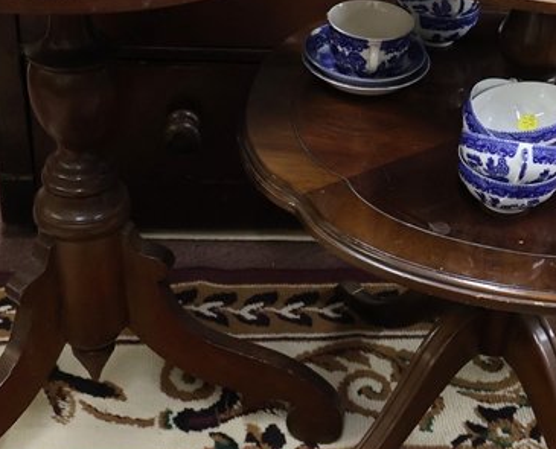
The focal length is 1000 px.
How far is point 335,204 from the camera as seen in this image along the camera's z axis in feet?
3.36

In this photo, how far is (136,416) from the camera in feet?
4.39

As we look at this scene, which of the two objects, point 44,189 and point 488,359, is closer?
point 44,189

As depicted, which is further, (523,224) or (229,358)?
(229,358)

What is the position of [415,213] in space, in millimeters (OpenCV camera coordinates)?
(141, -11, 1028)

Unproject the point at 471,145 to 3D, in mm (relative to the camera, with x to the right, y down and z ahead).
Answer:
(195, -80, 1006)

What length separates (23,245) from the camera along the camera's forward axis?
1.62m

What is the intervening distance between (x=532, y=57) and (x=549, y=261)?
0.27 m

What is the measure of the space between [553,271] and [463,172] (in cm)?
14

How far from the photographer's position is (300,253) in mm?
1640

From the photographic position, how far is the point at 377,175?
1.07 m

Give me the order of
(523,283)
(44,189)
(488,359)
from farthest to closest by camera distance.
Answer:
(488,359)
(44,189)
(523,283)

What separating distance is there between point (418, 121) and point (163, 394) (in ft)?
1.68

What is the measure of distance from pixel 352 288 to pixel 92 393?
0.40 meters

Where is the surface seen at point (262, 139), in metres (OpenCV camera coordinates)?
(-0.02, -0.10, 1.11)

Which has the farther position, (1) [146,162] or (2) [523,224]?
(1) [146,162]

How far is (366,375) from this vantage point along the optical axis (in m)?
1.41

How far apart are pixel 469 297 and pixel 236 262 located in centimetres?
70

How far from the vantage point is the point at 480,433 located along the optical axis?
52.6 inches

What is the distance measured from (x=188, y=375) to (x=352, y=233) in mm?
486

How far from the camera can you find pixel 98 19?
138 centimetres

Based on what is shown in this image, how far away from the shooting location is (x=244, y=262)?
5.28 feet

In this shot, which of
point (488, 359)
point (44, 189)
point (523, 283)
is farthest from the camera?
point (488, 359)
